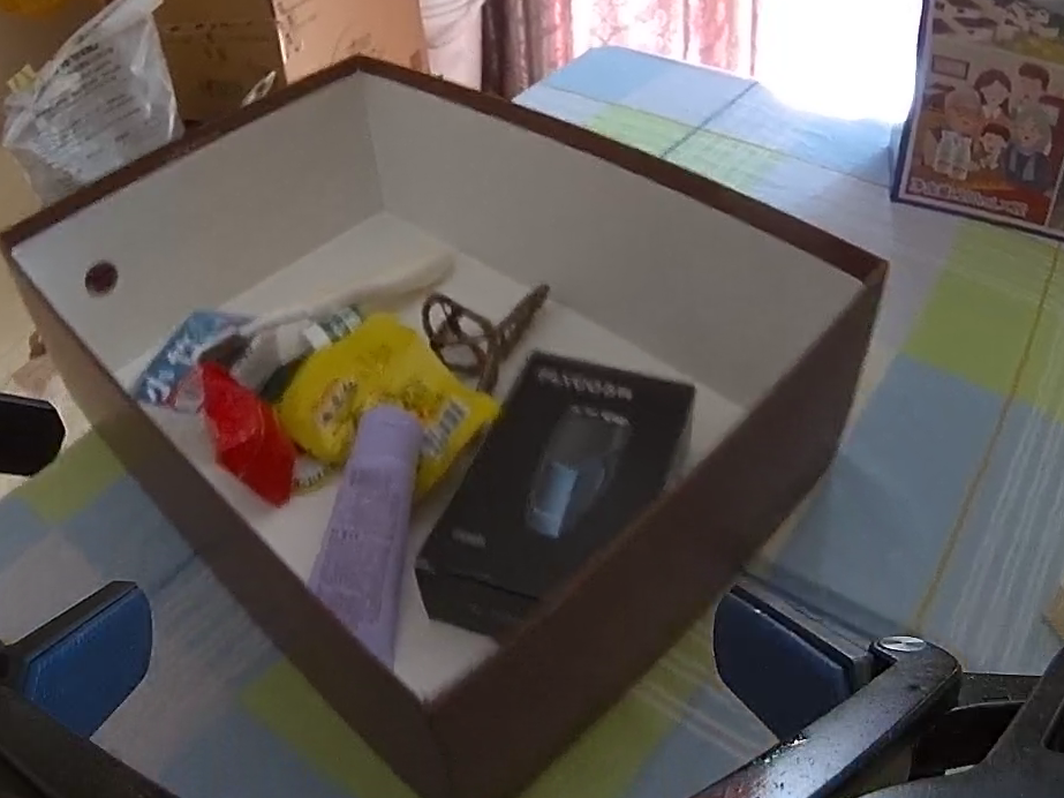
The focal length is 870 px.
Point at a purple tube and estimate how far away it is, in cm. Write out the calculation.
Position in the image: (355, 577)
Endpoints: (328, 526), (407, 537)
Span in pixels = sqrt((407 - 328)**2 + (537 - 526)**2) = 80 px
Real span ~ 3.3 cm
Distance = focal length * real span / span in pixels = 870 * 3.3 / 80 = 35.9 cm
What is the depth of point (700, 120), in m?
0.627
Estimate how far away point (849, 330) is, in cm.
29.3
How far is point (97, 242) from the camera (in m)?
0.437
